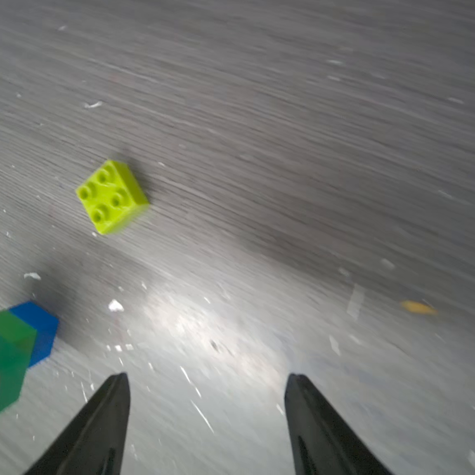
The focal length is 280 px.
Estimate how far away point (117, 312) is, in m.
0.200
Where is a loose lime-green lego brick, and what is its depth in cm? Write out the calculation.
Location: (112, 196)
Endpoints: (86, 212), (137, 180)
Span in the image = √((137 - 86)² + (212 - 180)²) = 60 px
True span ≈ 3.7 cm
Depth = focal length × true span / span in the image = 280 × 3.7 / 60 = 17.3 cm
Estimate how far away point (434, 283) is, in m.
0.142
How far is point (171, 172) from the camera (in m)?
0.181
